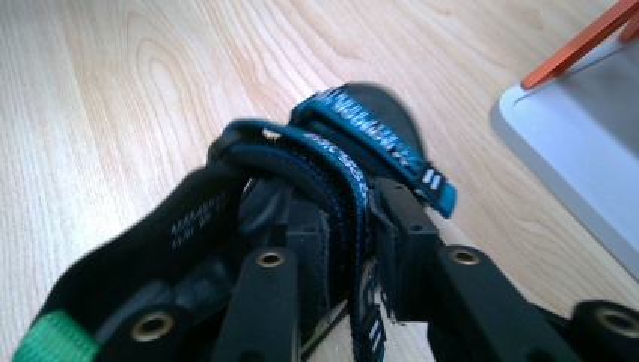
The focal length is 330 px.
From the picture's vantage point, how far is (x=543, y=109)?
21.2cm

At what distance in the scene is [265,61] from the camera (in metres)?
0.224

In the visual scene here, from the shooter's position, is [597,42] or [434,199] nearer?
[434,199]

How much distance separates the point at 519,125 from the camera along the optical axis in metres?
0.203

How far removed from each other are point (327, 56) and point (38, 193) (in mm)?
189

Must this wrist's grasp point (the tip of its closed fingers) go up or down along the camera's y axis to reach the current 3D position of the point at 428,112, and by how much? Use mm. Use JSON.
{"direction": "up", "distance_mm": 51}

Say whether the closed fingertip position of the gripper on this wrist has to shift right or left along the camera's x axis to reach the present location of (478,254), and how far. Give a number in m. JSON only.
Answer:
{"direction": "right", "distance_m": 0.024}

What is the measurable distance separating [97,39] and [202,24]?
0.230 ft

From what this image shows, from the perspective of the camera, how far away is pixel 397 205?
8.5 centimetres

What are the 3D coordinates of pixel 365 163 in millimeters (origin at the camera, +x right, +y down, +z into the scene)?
(17, -6, 120)

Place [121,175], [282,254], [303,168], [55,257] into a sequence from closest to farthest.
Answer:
[282,254] < [303,168] < [55,257] < [121,175]

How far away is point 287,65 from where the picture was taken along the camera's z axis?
22.3 centimetres

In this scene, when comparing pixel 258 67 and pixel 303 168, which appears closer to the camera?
pixel 303 168

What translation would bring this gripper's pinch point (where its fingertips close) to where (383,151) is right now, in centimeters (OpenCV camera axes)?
(1.4, -1.7, 0.3)

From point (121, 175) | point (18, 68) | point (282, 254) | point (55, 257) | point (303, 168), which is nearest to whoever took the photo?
point (282, 254)

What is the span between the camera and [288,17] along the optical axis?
24.7cm

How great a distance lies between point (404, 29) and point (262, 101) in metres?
0.130

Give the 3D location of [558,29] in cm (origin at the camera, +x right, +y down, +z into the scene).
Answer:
(19.7, -12.5, 26.8)

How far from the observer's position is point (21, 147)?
7.03 inches

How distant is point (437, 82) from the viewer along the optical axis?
8.99 inches

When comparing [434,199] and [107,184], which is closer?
[434,199]

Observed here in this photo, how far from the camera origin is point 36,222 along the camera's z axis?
0.160 meters

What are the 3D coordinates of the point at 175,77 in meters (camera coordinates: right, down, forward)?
(-0.092, -0.066, 0.210)

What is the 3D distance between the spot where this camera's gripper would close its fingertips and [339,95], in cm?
4.1

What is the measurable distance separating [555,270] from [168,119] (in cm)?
23.1

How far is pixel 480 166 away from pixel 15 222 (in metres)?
0.251

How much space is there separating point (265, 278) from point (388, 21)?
0.248 m
